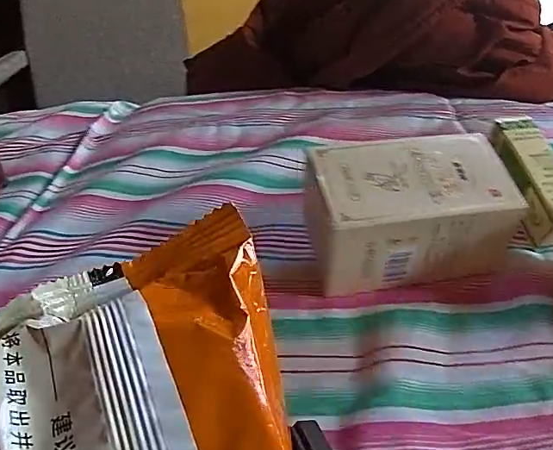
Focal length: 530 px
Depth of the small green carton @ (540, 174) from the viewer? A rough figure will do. 266mm
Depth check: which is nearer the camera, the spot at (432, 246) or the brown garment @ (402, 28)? The spot at (432, 246)
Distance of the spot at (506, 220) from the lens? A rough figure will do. 232mm
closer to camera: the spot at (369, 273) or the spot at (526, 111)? The spot at (369, 273)
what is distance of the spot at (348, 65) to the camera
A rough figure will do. 468mm
